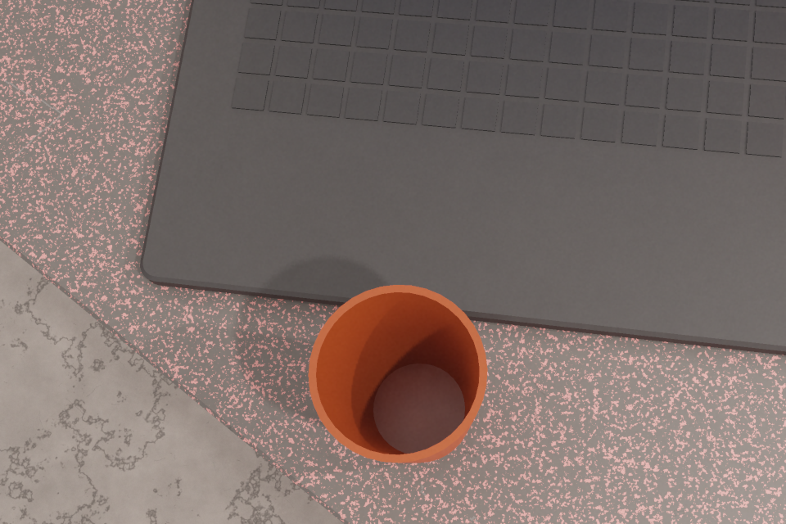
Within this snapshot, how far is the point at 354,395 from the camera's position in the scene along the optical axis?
1.712ft

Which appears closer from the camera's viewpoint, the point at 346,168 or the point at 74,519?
the point at 346,168

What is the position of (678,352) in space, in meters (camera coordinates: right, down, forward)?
(0.130, 0.041, 0.552)

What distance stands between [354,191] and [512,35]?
0.109m

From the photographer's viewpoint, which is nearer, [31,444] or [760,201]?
[760,201]

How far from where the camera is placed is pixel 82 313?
53.00 inches

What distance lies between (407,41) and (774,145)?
0.182 metres

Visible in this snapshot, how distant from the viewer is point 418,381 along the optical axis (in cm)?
55.7

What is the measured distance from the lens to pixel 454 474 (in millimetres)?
548

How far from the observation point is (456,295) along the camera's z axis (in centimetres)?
55.8

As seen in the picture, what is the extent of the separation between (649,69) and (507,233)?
10.6cm

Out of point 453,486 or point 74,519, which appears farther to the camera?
point 74,519

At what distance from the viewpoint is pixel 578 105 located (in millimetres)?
576

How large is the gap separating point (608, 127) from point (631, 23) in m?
0.055

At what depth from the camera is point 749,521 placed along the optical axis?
1.737 feet

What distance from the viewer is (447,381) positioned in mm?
556

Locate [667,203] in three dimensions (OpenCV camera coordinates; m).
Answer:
(0.127, -0.027, 0.559)
